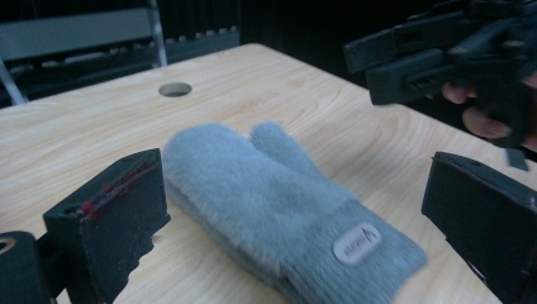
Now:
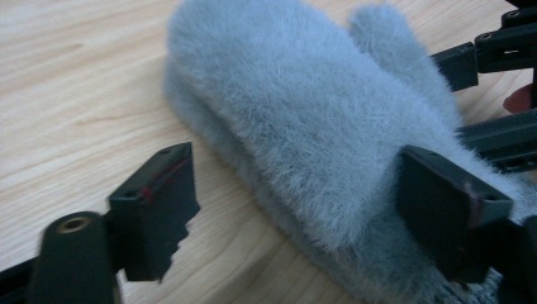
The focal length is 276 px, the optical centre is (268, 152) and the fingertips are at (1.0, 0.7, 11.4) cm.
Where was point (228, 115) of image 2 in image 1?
[186, 193]
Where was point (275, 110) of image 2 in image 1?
[203, 186]
